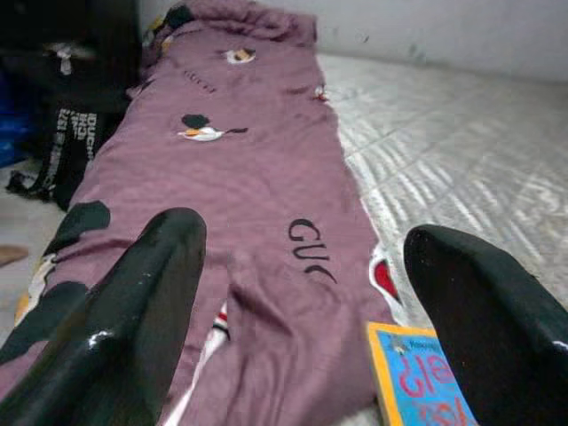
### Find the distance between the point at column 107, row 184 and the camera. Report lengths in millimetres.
523

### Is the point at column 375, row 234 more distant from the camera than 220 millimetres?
Yes

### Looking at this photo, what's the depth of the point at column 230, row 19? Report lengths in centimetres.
117

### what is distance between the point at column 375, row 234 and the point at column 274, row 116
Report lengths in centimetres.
40

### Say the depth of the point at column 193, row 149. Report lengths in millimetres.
619

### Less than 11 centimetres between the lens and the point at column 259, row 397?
No

